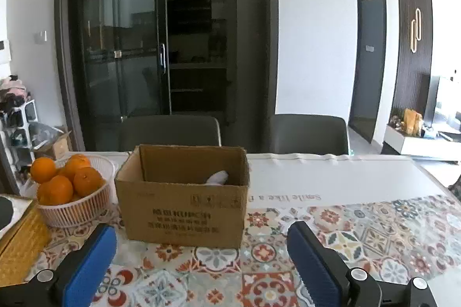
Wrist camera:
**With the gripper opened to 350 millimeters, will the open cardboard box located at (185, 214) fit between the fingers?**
yes

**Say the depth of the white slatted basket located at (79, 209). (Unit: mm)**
It's about 477 millimeters away.

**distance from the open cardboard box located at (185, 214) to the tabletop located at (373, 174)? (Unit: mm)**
Looks like 655 millimeters.

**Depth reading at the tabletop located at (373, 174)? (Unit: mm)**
Approximately 660 millimeters.

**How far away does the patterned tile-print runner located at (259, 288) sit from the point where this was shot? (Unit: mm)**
Maybe 360 millimeters.

